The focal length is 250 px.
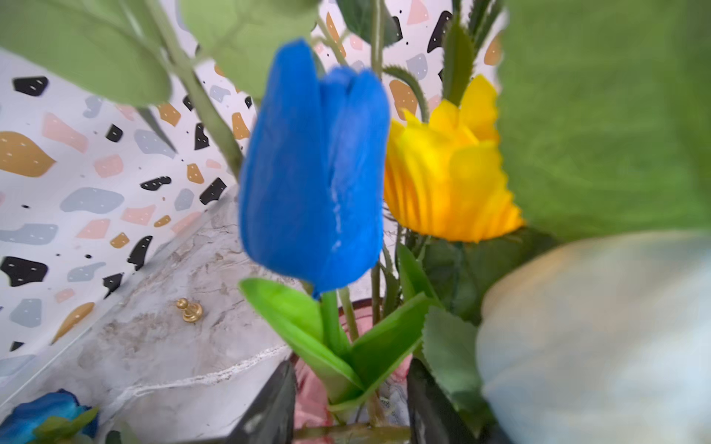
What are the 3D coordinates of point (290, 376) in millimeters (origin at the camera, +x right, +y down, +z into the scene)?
(-21, 46, 85)

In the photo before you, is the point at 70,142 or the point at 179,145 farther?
the point at 179,145

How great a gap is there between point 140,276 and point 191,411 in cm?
21.2

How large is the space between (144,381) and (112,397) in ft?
0.109

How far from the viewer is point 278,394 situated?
0.241ft

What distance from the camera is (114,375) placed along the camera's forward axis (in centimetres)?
29.8

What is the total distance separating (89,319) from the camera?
342 mm

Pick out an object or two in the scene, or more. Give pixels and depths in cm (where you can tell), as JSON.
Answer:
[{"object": "knob", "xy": [189, 309], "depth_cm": 34.0}, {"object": "floor", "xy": [154, 365], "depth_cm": 30.4}, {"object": "blue tulip", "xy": [313, 172]}]

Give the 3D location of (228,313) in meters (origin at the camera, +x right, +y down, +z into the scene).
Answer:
(-0.170, 0.107, 0.344)

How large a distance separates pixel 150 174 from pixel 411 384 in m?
0.449

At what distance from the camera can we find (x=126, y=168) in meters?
0.344

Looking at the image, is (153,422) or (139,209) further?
(139,209)

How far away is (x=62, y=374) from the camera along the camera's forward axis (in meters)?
0.299

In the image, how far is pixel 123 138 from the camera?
0.331 meters

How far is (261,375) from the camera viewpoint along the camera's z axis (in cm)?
29.9

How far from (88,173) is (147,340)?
0.692 ft

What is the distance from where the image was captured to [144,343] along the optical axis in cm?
31.9
